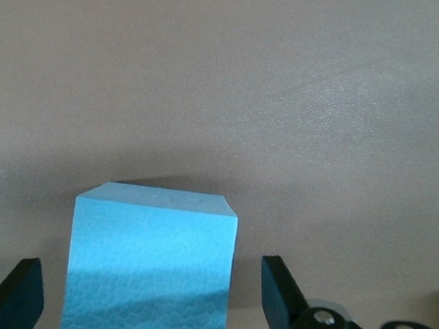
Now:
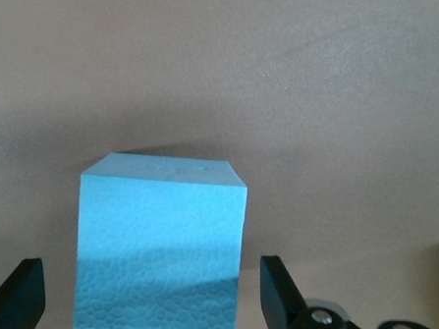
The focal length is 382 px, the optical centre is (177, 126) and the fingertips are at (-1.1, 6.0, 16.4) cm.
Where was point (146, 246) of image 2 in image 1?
[135, 272]
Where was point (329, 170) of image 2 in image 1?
[324, 209]
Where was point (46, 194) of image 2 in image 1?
[42, 220]
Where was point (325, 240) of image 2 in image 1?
[319, 281]
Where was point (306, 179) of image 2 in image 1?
[301, 217]
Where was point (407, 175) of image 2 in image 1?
[402, 218]
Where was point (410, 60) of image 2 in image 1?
[403, 104]
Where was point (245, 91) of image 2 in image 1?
[242, 127]
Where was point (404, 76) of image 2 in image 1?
[397, 119]
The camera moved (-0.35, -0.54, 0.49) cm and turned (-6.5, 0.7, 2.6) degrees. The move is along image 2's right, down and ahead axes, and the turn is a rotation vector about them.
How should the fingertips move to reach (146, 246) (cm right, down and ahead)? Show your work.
Same point in image 1: (135, 272)
Lens distortion: small
Without the rotation = (135, 272) rotated by (6.5, -0.7, -2.6) degrees = (137, 226)
Parallax in y = 226 - 246 = -20 px
Pixels from centre = 226 - 126 = 100 px
Depth = (focal length * move down - pixels from centre * move ahead) / parallax = (382 * (-0.54) - 100 * 0.49) / (-20) = (-206.28 - 49) / (-20) = -255.28 / (-20) = 12.8 cm
Right of the camera = (x - centre x) * depth / focal length = (146 - 177) * 12.8 / 382 = -1.0 cm
Down from the camera = (y - centre y) * depth / focal length = (246 - 126) * 12.8 / 382 = 4.0 cm
From the fingertips = (right, down, depth) - fingertips = (-1.0, 4.0, 12.8) - (-1.1, 6.0, 16.4) = (0.1, -2.0, -3.6) cm
Between the fingers? no
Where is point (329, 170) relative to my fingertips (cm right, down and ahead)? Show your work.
Same point in image 1: (324, 209)
Lens distortion: small
Without the rotation = (324, 209) rotated by (6.5, -0.7, -2.6) degrees = (319, 158)
Parallax in y = 158 - 170 = -12 px
Pixels from centre = 158 - 126 = 32 px
Depth = (focal length * move down - pixels from centre * move ahead) / parallax = (382 * (-0.54) - 32 * 0.49) / (-12) = (-206.28 - 15.68) / (-12) = -221.96 / (-12) = 18.5 cm
Right of the camera = (x - centre x) * depth / focal length = (329 - 177) * 18.5 / 382 = 7.4 cm
Down from the camera = (y - centre y) * depth / focal length = (170 - 126) * 18.5 / 382 = 2.1 cm
From the fingertips = (right, down, depth) - fingertips = (7.4, 2.1, 18.5) - (-1.1, 6.0, 16.4) = (8.5, -3.9, 2.1) cm
Between the fingers? no
